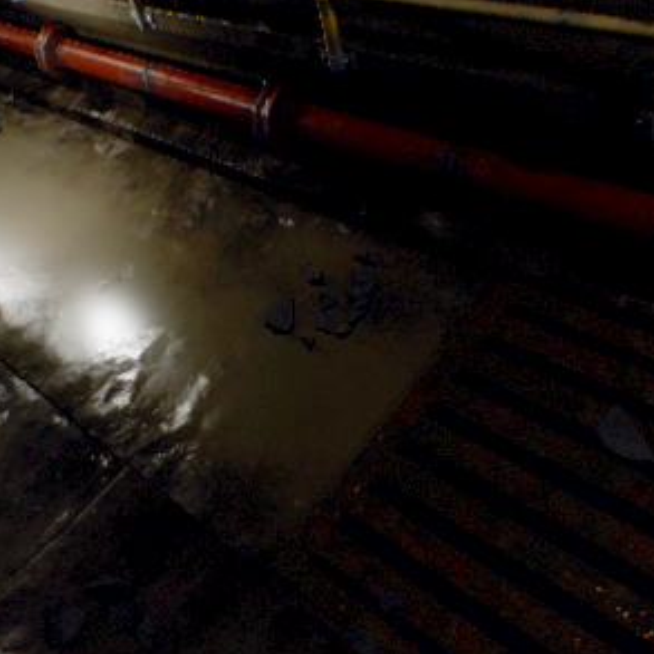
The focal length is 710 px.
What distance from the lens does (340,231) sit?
3.75m

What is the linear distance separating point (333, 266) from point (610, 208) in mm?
1267

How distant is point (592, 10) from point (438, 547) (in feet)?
6.47

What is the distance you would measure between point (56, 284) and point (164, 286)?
71cm

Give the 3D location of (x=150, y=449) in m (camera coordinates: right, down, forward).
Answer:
(-0.82, 0.56, 3.14)

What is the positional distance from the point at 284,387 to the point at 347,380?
28cm

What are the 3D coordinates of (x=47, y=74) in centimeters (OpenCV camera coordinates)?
(-192, -171, 466)

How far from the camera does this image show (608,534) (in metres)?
2.58

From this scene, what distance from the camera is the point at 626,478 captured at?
2693 mm

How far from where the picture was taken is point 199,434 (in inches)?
124

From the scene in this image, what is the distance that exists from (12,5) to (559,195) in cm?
384

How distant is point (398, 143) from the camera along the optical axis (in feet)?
10.7

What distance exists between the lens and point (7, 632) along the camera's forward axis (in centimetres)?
247

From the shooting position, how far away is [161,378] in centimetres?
338

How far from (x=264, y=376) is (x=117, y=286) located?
3.69 feet

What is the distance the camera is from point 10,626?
2.50 metres

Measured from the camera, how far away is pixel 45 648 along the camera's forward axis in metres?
2.44

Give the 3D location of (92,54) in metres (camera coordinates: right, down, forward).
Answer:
(-1.50, -1.71, 4.37)
